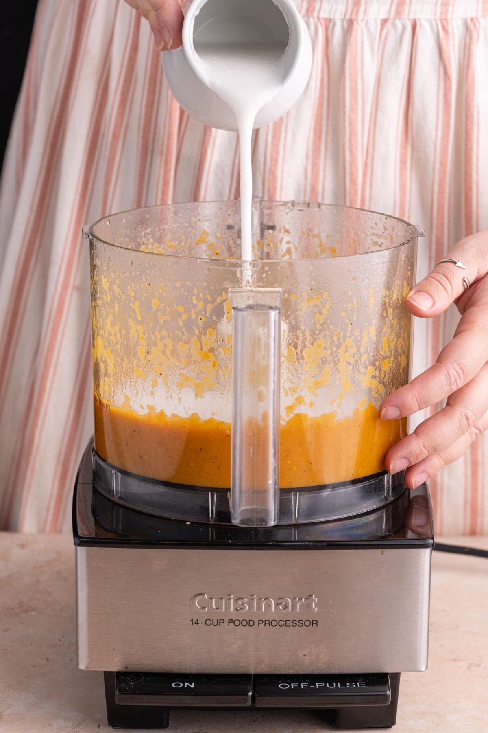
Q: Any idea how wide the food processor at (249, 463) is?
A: 0.194 meters
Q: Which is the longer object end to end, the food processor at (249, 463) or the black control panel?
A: the food processor
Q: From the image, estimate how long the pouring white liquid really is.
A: 0.143 meters
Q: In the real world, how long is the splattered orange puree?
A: 0.170 meters
